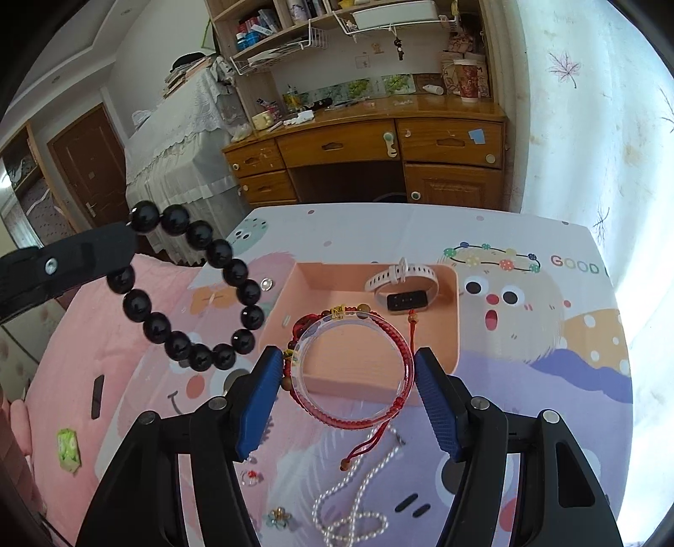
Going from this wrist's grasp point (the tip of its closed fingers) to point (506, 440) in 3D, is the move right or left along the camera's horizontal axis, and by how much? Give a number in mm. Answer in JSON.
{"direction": "right", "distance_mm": 44}

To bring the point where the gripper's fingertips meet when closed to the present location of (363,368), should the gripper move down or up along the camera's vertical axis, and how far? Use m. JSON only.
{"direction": "down", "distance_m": 0.039}

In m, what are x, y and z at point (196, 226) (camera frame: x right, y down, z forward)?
(-0.071, -0.030, 0.104)

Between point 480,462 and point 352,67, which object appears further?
point 352,67

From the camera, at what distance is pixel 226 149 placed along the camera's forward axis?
99.4cm

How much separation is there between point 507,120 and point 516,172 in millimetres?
204

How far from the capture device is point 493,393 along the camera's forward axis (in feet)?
0.62

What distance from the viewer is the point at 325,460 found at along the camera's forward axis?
0.19 m

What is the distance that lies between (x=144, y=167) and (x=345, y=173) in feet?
4.96

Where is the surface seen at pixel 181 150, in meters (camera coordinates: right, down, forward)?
(-0.925, -0.772, 1.055)

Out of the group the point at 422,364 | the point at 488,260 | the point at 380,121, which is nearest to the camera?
the point at 422,364

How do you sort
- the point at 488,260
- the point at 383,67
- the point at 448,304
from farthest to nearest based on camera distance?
1. the point at 383,67
2. the point at 488,260
3. the point at 448,304

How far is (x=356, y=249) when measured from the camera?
0.36m

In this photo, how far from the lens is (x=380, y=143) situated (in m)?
0.76

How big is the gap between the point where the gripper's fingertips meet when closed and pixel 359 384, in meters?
0.07

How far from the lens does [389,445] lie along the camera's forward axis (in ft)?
0.61

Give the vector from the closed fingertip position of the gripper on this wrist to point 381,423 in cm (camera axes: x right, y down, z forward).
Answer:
(1.4, 2.5, -2.4)

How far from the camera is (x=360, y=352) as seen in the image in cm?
25.3

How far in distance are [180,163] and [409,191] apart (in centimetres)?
118.7

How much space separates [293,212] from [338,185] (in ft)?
2.86

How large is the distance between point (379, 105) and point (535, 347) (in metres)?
0.96

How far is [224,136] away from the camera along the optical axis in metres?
1.06

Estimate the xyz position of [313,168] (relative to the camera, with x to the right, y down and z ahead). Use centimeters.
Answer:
(-16.4, -56.3, 110.1)

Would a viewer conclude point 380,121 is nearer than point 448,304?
No

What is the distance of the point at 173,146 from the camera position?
1074 mm

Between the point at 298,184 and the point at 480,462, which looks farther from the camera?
the point at 298,184

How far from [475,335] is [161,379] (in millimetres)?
413
